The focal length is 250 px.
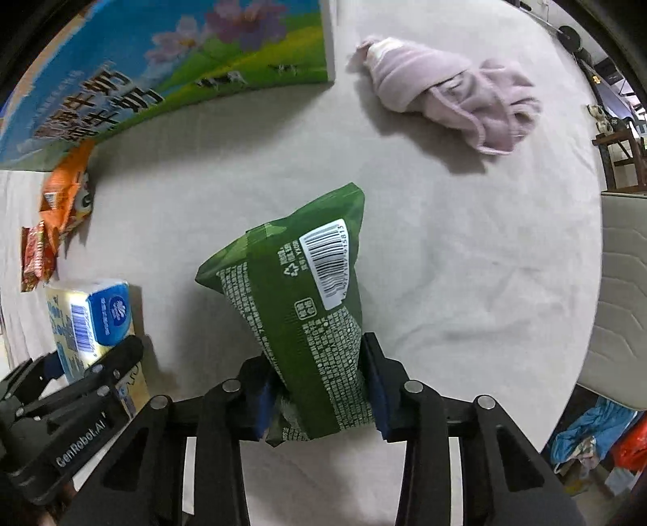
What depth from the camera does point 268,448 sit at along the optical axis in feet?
0.411

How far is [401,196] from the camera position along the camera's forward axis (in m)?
0.111

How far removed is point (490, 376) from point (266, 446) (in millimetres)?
144

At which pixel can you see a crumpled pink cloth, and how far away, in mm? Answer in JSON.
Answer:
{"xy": [453, 97], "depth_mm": 90}

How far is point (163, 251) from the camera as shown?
11.8 centimetres

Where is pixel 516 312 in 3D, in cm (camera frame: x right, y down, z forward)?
(11.4, 2.3, 11.2)

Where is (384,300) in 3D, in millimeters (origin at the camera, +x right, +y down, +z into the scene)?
(30, 13, 114)

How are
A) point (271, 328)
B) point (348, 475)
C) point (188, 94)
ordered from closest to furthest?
point (271, 328) → point (188, 94) → point (348, 475)

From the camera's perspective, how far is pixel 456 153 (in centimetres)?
10.8

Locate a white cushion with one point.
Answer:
(623, 304)

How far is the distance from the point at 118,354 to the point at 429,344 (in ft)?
0.541

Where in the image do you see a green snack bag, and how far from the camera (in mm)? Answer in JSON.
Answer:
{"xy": [299, 300], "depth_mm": 80}

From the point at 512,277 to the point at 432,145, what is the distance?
8.5cm

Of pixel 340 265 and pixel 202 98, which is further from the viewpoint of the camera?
pixel 202 98

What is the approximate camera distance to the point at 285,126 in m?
0.111

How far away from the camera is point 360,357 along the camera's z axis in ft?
0.336

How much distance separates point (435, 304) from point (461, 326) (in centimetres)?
2.1

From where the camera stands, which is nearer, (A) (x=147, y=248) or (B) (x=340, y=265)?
(B) (x=340, y=265)

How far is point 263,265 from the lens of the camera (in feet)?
0.260

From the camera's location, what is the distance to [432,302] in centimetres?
11.3
